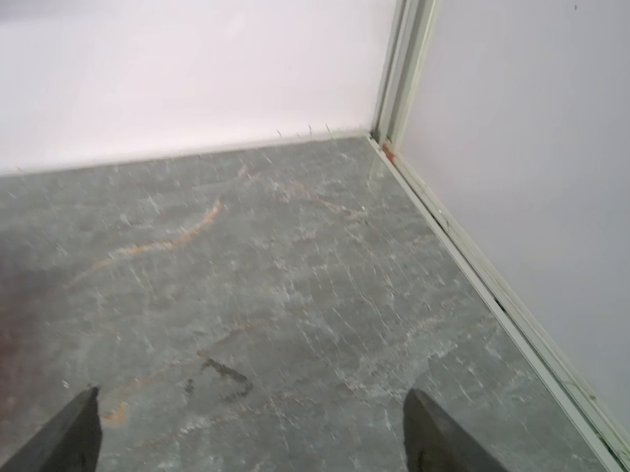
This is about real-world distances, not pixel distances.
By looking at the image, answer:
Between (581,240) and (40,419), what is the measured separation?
16.86 inches

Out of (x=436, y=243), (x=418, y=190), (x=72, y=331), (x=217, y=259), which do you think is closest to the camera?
(x=72, y=331)

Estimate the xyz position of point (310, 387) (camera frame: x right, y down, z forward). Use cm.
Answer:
(-0.6, 10.3, 26.8)

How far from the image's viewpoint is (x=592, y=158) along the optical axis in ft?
1.00

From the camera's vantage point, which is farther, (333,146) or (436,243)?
(333,146)

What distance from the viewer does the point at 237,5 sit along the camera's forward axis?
0.39 metres

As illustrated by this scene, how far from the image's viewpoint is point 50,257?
0.31m

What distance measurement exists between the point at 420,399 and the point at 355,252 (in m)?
0.26

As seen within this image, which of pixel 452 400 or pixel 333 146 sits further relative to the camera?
pixel 333 146

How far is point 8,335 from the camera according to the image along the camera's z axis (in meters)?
0.26

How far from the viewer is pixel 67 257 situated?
0.31 meters

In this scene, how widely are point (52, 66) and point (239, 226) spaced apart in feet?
0.96

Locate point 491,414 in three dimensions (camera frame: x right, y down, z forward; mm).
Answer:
(116, 113, 275)

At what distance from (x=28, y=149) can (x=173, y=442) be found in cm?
41.0

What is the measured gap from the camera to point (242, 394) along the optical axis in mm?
257

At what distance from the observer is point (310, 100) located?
1.618 ft

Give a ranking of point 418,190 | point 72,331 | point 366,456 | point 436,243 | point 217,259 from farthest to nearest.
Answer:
1. point 418,190
2. point 436,243
3. point 217,259
4. point 72,331
5. point 366,456

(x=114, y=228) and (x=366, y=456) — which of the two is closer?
(x=366, y=456)

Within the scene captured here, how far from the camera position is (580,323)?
13.26 inches

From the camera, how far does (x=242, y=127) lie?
483 mm

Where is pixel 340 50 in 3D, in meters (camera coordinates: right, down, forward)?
(0.031, -0.231, 0.462)

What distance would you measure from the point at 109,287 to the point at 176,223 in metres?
0.09

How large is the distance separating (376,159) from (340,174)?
0.06m
